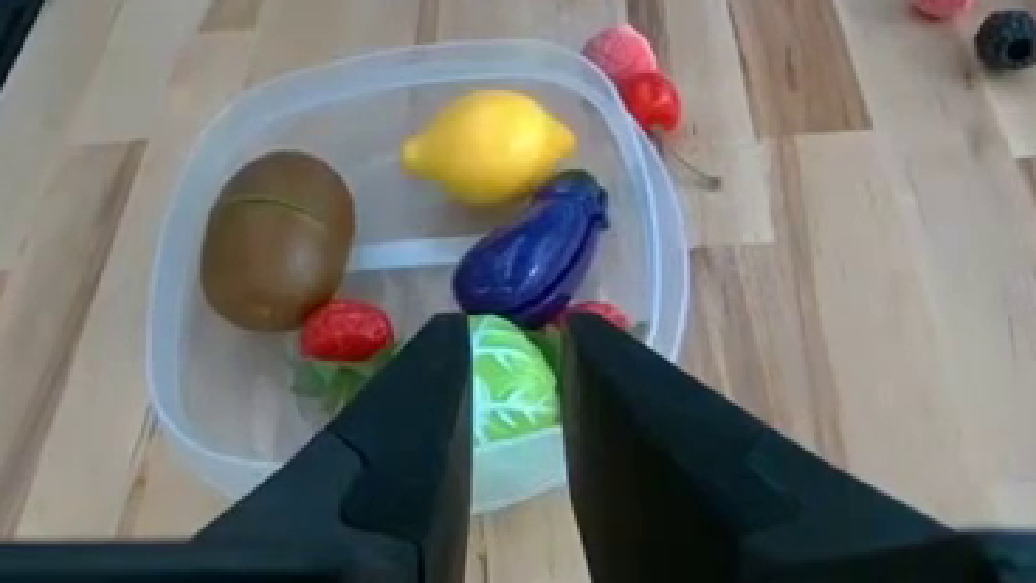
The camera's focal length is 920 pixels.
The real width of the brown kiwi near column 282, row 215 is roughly 5.0 cm.
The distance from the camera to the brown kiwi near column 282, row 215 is 31.2 cm.
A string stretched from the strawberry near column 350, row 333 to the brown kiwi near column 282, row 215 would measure 4.6 cm.
